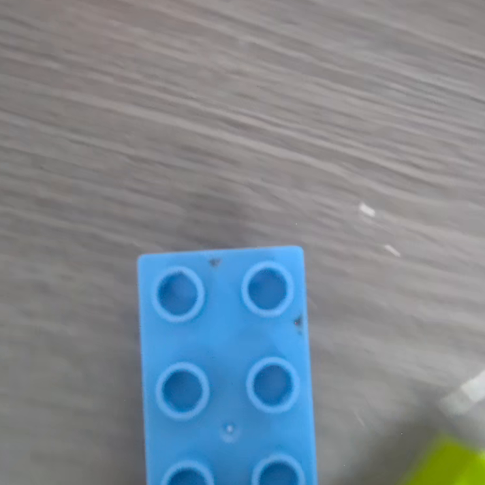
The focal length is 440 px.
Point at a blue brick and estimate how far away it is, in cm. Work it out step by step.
Location: (224, 323)
Edges: (145, 439), (313, 430)
Size in the image = √((313 - 145)² + (439 - 430)²) = 168 px
Physical size ≈ 2.9 cm
Depth = focal length × physical size / size in the image = 440 × 2.9 / 168 = 7.6 cm
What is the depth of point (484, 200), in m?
0.132
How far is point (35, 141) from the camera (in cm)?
11.2
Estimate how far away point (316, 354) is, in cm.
12.1
